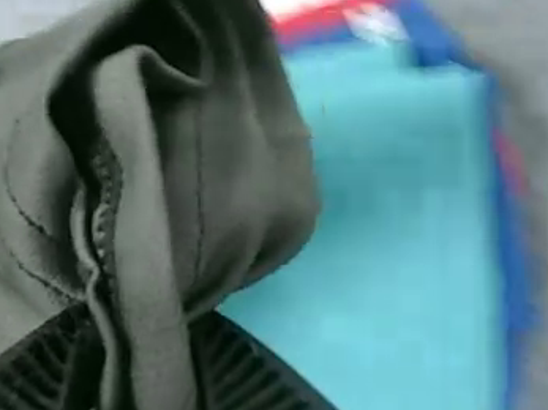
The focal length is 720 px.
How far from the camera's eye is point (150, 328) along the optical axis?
0.358ft

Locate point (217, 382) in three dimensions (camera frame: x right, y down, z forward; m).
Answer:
(-0.009, 0.027, 0.107)

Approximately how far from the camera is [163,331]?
10.9 centimetres

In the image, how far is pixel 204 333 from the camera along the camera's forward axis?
0.120 meters

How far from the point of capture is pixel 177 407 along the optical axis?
10.8 centimetres

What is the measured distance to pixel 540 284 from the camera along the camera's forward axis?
0.309 meters

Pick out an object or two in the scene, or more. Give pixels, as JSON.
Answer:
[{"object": "teal shirt", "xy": [384, 264]}]

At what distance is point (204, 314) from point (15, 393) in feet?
0.127

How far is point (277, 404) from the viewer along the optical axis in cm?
10.3

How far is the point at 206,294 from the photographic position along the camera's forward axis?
0.131m

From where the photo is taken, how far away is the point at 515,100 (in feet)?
1.060

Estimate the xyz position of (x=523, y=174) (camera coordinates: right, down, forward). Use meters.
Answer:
(0.104, -0.013, 0.317)
